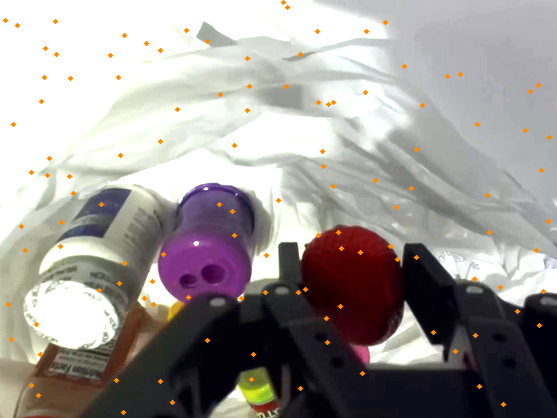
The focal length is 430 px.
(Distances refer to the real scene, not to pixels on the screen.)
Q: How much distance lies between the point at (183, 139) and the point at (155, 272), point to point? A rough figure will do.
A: around 130 mm
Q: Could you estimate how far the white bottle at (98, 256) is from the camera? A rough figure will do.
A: around 189 mm
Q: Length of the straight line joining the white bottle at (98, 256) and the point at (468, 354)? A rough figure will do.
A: around 155 mm
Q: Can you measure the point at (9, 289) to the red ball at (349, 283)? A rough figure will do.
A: around 201 mm
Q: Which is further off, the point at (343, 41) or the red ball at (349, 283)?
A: the point at (343, 41)
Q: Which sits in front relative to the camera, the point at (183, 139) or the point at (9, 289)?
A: the point at (183, 139)
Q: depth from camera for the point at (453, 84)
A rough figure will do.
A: around 219 mm
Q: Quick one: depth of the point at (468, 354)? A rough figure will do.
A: around 96 mm
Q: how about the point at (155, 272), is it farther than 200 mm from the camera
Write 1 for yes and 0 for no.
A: 1
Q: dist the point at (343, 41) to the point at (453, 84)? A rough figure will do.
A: around 61 mm
